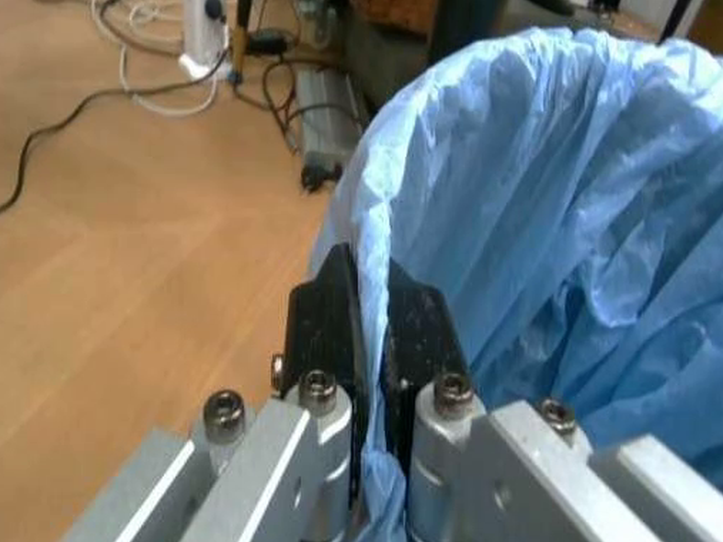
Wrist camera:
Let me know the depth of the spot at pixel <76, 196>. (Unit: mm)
I'd estimate 684 mm.
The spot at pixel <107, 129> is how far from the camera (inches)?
The depth is 31.8 in.
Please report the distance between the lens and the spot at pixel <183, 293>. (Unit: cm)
Close to 61.1 cm.
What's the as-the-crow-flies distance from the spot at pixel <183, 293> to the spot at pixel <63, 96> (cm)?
~49.6 cm
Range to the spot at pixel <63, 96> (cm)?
I'd estimate 84.6 cm.
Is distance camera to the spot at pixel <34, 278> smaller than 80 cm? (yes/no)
Yes.
